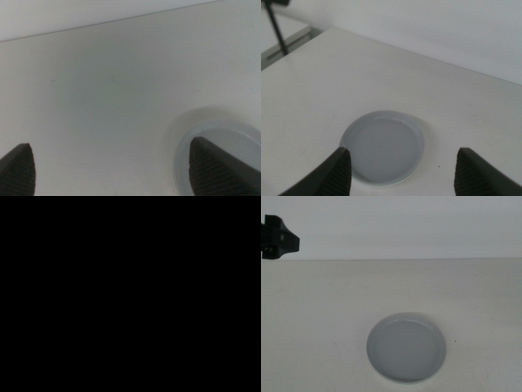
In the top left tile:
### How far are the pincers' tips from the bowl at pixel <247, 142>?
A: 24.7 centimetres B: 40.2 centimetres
B

